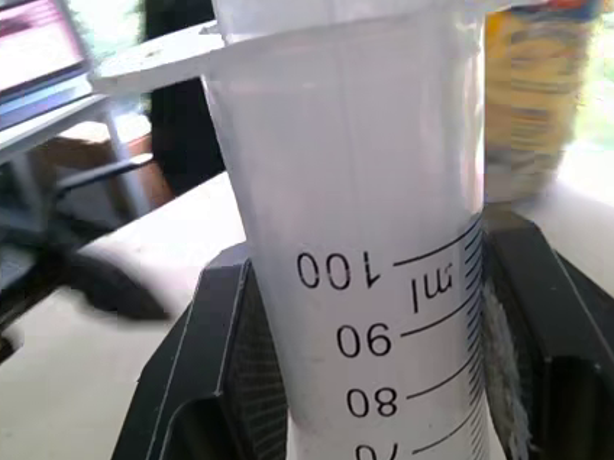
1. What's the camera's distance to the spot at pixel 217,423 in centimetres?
approximately 6.3 cm
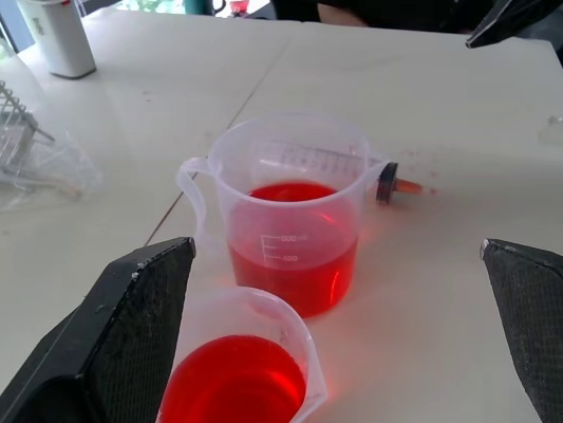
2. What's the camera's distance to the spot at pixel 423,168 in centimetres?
approximately 38.9 cm
